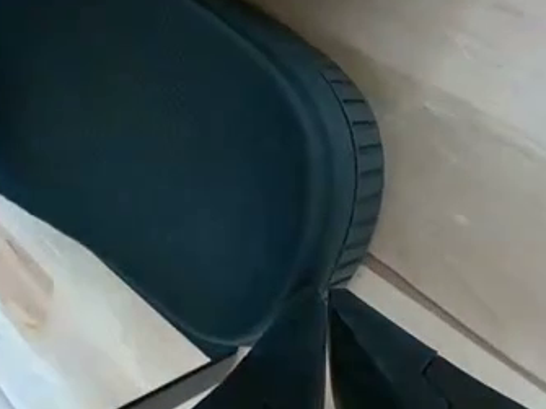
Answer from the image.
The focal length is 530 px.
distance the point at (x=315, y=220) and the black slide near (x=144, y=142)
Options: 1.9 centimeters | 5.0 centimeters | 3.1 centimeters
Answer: 5.0 centimeters
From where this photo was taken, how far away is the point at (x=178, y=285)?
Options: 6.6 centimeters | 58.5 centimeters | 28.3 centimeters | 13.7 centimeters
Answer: 13.7 centimeters
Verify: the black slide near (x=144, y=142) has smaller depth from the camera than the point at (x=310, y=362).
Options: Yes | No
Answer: No
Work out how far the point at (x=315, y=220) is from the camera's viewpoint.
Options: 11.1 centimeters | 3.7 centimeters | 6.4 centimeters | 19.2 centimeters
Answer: 11.1 centimeters
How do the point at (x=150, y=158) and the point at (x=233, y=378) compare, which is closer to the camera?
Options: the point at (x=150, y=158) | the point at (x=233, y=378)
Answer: the point at (x=233, y=378)
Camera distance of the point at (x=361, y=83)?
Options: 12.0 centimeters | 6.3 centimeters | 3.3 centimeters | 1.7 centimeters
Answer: 12.0 centimeters
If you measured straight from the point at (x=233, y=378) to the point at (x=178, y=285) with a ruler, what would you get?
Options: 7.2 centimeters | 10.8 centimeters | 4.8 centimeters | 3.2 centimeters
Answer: 7.2 centimeters
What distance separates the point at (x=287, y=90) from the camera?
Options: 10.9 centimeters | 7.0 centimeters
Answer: 10.9 centimeters
